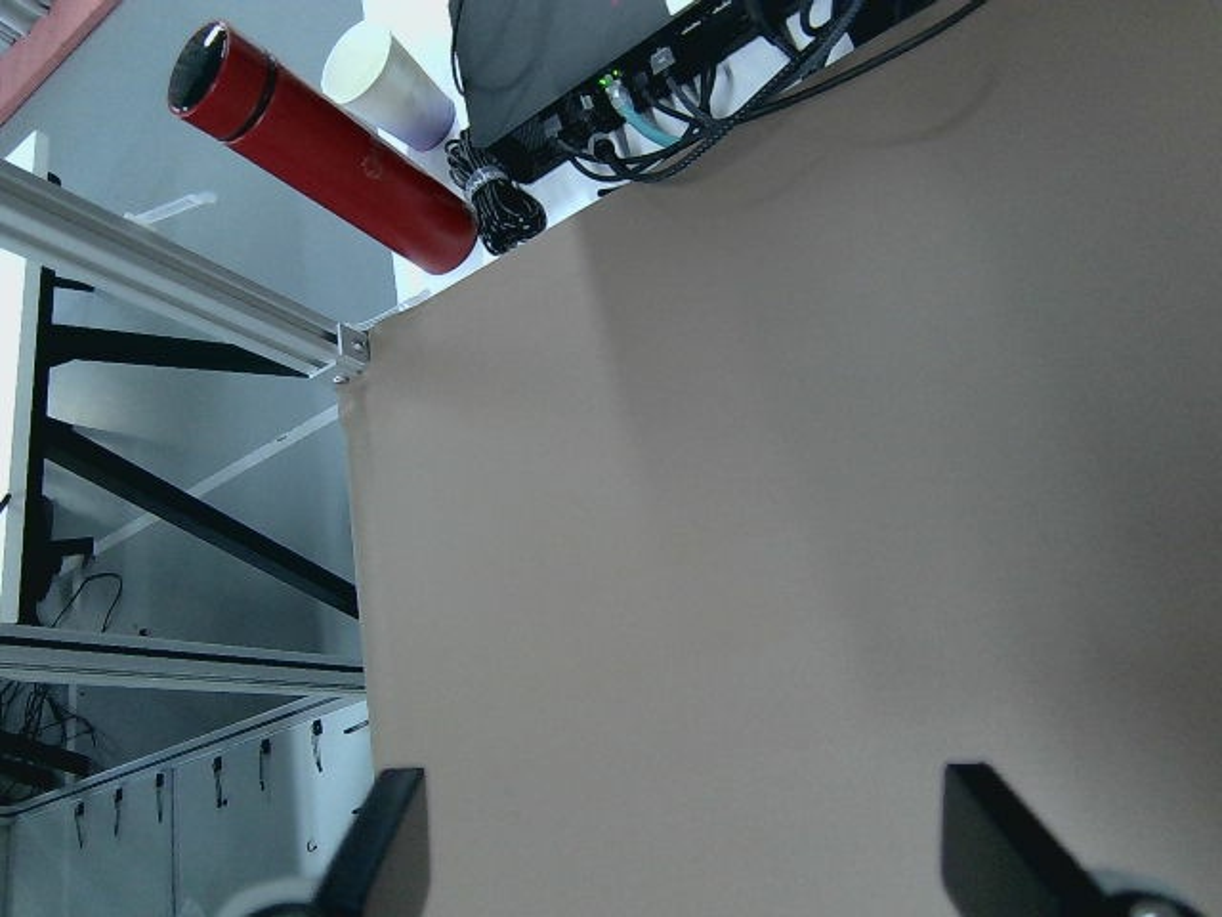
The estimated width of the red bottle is 6.0 cm.
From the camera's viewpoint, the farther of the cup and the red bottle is the cup.
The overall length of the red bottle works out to 22.8 cm.
